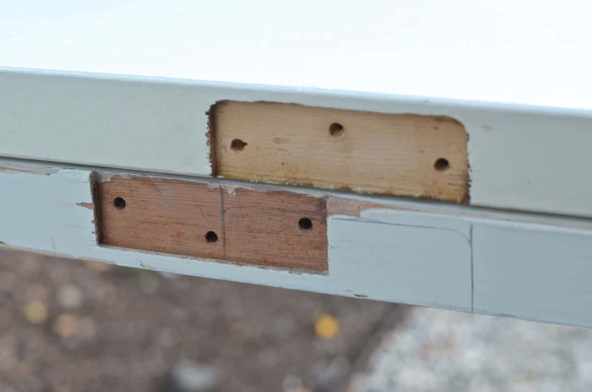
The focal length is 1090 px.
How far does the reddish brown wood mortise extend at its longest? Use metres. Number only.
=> 0.081
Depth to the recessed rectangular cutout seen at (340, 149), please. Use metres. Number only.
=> 0.352
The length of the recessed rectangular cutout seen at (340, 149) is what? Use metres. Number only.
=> 0.084
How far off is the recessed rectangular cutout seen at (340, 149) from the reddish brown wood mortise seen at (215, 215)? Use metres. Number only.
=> 0.055
